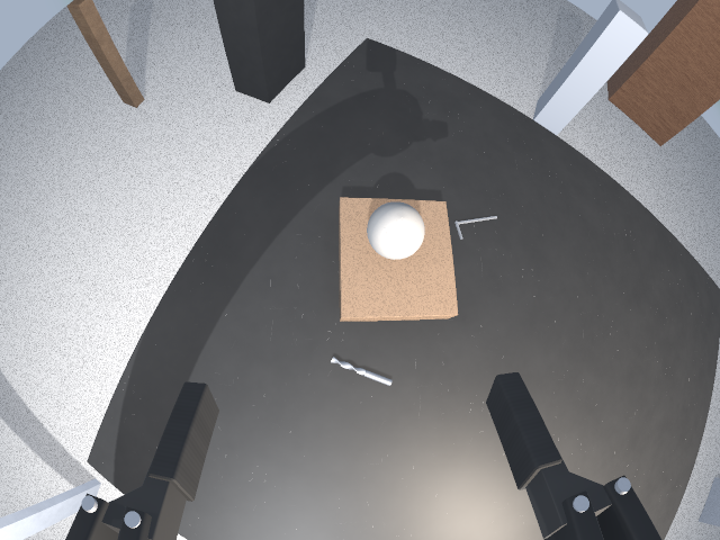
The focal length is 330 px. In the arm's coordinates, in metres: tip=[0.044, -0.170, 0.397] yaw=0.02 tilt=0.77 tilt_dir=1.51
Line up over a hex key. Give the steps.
Hex key: at (471, 221)
Spot straight below the gripper: (332, 369)
Error right in the picture ≈ 0.209 m
Error up in the picture ≈ 0.200 m
Picture right, in the arm's axes = (cos(yaw), sin(yaw)) = (cos(0.02), sin(0.02)) = (1.000, 0.020)
Picture up, in the arm's axes = (-sin(yaw), cos(yaw)) = (-0.020, 1.000)
Move = error right · picture right + error up · picture up = 0.209 · (1.000, 0.020) + 0.200 · (-0.020, 1.000) = (0.205, 0.204) m
New position = tip + move = (0.044, -0.170) + (0.205, 0.204) = (0.249, 0.034) m
Length of the move = √(0.205² + 0.204²) = 0.289 m
Already lined up (within 0.02 m)? 0.289 ≥ 0.02, so no
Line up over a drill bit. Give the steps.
Drill bit: at (363, 372)
Spot straight below the gripper: (332, 369)
Error right in the picture ≈ 0.039 m
Error up in the picture ≈ -0.006 m
Picture right, in the arm's axes = (cos(yaw), sin(yaw)) = (cos(0.02), sin(0.02)) = (1.000, 0.020)
Picture up, in the arm's axes = (-sin(yaw), cos(yaw)) = (-0.020, 1.000)
Move = error right · picture right + error up · picture up = 0.039 · (1.000, 0.020) + (-0.006) · (-0.020, 1.000) = (0.039, -0.005) m
New position = tip + move = (0.044, -0.170) + (0.039, -0.005) = (0.083, -0.175) m
Length of the move = √(0.039² + (-0.005)²) = 0.039 m
Already lined up (within 0.02 m)? 0.039 ≥ 0.02, so no
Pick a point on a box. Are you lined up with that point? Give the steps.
Box: at (395, 280)
Spot straight below the gripper: (332, 369)
Error right in the picture ≈ 0.078 m
Error up in the picture ≈ 0.103 m
Picture right, in the arm's axes = (cos(yaw), sin(yaw)) = (cos(0.02), sin(0.02)) = (1.000, 0.020)
Picture up, in the arm's axes = (-sin(yaw), cos(yaw)) = (-0.020, 1.000)
Move = error right · picture right + error up · picture up = 0.078 · (1.000, 0.020) + 0.103 · (-0.020, 1.000) = (0.076, 0.105) m
New position = tip + move = (0.044, -0.170) + (0.076, 0.105) = (0.120, -0.065) m
Length of the move = √(0.076² + 0.105²) = 0.130 m
Lined up (within 0.02 m)? 0.130 ≥ 0.02, so no
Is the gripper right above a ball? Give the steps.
Ball: at (395, 231)
Spot straight below the gripper: (332, 369)
Error right in the picture ≈ 0.067 m
Error up in the picture ≈ 0.142 m
Picture right, in the arm's axes = (cos(yaw), sin(yaw)) = (cos(0.02), sin(0.02)) = (1.000, 0.020)
Picture up, in the arm's axes = (-sin(yaw), cos(yaw)) = (-0.020, 1.000)
Move = error right · picture right + error up · picture up = 0.067 · (1.000, 0.020) + 0.142 · (-0.020, 1.000) = (0.064, 0.143) m
New position = tip + move = (0.044, -0.170) + (0.064, 0.143) = (0.108, -0.027) m
Length of the move = √(0.064² + 0.143²) = 0.157 m
Lined up (within 0.02 m)? 0.157 ≥ 0.02, so no
